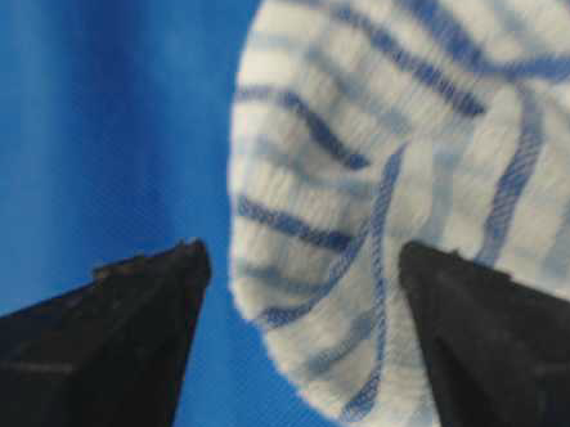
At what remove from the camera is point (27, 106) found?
21.4 cm

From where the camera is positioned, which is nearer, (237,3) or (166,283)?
(166,283)

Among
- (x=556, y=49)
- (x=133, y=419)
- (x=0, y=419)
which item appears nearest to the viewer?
(x=0, y=419)

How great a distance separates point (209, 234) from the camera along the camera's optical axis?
0.21 m

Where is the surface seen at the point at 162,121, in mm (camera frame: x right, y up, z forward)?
(-31, 23, 210)

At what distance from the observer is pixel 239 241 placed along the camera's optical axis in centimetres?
19.8

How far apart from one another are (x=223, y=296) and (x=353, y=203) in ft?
0.13

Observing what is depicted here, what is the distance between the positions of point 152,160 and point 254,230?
0.03 m

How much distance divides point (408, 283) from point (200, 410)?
0.269 ft

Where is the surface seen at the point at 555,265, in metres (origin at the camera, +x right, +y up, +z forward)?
(0.058, -0.011, 0.177)

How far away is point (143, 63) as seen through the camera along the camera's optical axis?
0.21 metres

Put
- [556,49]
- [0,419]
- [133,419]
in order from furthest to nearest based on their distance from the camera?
[556,49] > [133,419] > [0,419]

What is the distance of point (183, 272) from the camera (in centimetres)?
13.7

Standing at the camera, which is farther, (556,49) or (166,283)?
(556,49)

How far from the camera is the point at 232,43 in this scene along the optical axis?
8.23 inches

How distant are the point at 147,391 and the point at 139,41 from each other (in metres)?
0.11

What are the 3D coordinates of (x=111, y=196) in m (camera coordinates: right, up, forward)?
(-0.044, 0.004, 0.211)

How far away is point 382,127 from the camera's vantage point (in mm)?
199

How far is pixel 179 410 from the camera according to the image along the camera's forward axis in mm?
210

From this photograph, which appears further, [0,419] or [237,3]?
[237,3]

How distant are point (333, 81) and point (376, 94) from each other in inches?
0.42

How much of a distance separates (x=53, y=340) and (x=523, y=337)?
0.182 ft

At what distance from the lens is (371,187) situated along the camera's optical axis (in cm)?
19.8
